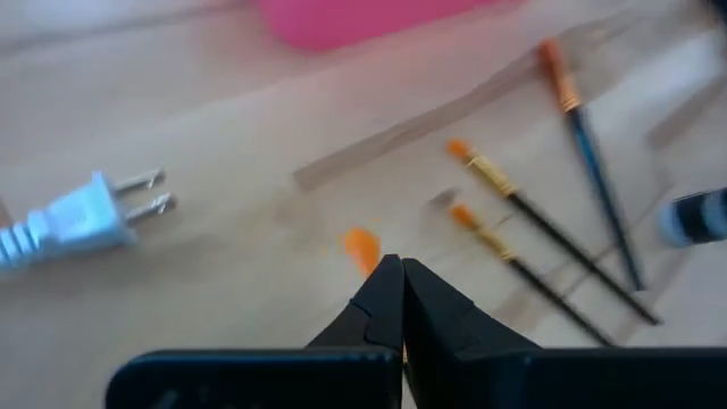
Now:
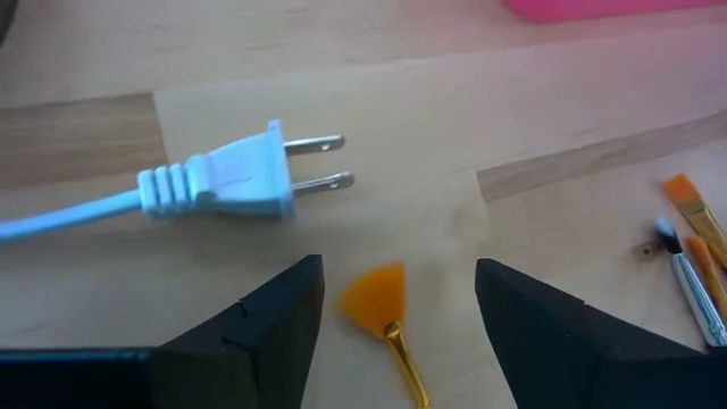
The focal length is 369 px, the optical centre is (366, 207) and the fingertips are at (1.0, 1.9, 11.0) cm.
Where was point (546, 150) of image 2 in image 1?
[347, 145]
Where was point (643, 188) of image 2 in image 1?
[431, 154]
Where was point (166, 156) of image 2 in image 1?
[12, 224]
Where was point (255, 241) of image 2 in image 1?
[108, 268]
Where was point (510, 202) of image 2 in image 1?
[326, 189]
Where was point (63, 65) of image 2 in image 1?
out of view
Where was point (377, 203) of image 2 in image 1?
[212, 216]
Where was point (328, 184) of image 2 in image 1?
[156, 210]
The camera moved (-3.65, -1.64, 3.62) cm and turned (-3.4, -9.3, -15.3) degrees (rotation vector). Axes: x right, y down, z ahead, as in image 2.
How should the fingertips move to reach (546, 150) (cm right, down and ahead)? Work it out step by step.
Match in image 1: (347, 145)
Lens distortion: small
Without the rotation = (347, 145) rotated by (3.4, 9.3, 15.3) degrees = (427, 127)
Disparity in x = 427 - 546 = -119 px
Pixels from centre = 427 - 366 = 61 px
Depth = (focal length · move right - pixels from centre · move ahead) / disparity = (369 · (-3.65) - 61 · 3.62) / (-119) = (-1346.85 - 220.82) / (-119) = -1567.67 / (-119) = 13.2 cm
Right of the camera = (x - centre x) · depth / focal length = (546 - 366) · 13.2 / 369 = 6.4 cm
Down from the camera = (y - centre y) · depth / focal length = (150 - 207) · 13.2 / 369 = -2.0 cm
Offset = (right, down, depth) - fingertips = (6.4, -2.0, 13.2) - (1.0, 1.9, 11.0) = (5.4, -3.9, 2.2) cm
Between the fingers? no
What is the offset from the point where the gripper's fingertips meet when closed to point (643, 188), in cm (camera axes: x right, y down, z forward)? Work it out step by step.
Match in image 1: (431, 154)
Lens distortion: small
Without the rotation = (431, 154) rotated by (3.4, 9.3, 15.3) degrees = (511, 157)
Disparity in x = 511 - 643 = -132 px
Pixels from centre = 511 - 366 = 145 px
Depth = (focal length · move right - pixels from centre · move ahead) / disparity = (369 · (-3.65) - 145 · 3.62) / (-132) = (-1346.85 - 524.9) / (-132) = -1871.75 / (-132) = 14.2 cm
Right of the camera ≈ 10.8 cm
Down from the camera ≈ -0.8 cm
Offset = (right, down, depth) - fingertips = (10.8, -0.8, 14.2) - (1.0, 1.9, 11.0) = (9.8, -2.7, 3.2) cm
Between the fingers? no
